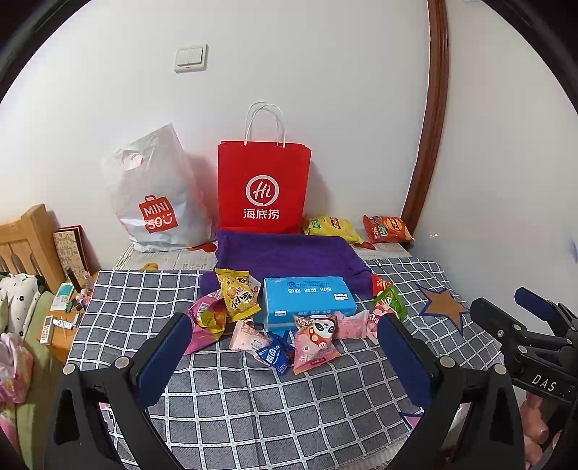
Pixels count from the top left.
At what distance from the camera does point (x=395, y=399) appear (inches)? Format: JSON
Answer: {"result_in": 10.1}
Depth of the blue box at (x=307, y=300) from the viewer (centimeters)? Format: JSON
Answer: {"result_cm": 36.4}
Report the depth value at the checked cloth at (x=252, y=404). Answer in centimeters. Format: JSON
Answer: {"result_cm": 24.3}
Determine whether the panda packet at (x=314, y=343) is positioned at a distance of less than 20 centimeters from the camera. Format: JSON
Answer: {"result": false}
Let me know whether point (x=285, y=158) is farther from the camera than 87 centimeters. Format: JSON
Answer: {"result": false}
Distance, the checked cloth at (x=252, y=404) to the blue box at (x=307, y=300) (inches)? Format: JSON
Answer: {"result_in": 7.5}
